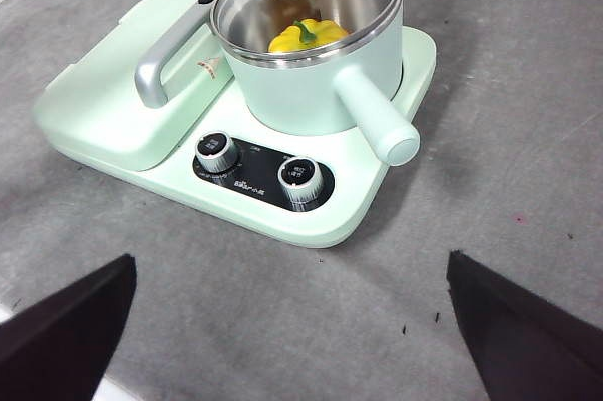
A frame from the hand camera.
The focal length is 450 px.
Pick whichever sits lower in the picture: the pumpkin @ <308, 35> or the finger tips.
the finger tips
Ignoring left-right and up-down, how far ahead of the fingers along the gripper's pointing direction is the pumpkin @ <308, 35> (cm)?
30.1cm
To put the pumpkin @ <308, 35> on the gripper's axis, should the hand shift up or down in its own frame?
up
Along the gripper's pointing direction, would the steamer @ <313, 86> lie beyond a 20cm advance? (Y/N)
Y
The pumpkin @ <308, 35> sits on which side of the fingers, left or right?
right
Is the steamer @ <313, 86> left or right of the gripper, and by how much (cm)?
right: 1.7cm
